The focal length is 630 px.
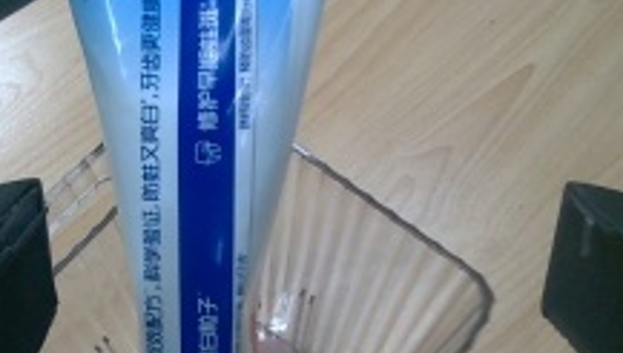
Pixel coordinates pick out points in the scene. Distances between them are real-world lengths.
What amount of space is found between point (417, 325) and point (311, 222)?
0.124 feet

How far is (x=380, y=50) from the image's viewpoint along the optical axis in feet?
1.06

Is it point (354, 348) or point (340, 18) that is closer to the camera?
point (354, 348)

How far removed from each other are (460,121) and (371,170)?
0.05 meters

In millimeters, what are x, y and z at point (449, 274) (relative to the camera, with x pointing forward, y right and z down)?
(139, 30, 22)

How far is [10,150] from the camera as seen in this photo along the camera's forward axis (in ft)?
0.91

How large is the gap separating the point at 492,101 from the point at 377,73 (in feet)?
0.18

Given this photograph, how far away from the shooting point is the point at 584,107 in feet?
1.02

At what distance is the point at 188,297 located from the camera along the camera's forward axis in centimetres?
11.8

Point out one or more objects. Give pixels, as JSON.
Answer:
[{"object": "toothpaste tube", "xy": [208, 167]}, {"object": "clear container", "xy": [400, 311]}]

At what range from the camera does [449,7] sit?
1.132 feet

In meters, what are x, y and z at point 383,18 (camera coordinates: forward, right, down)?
(0.338, 0.037, -0.082)

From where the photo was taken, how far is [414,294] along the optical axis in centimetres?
15.1

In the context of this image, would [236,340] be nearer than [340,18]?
Yes

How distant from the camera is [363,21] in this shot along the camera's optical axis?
33.6cm

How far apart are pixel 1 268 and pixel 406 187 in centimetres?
21.5

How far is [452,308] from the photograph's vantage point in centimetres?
14.4
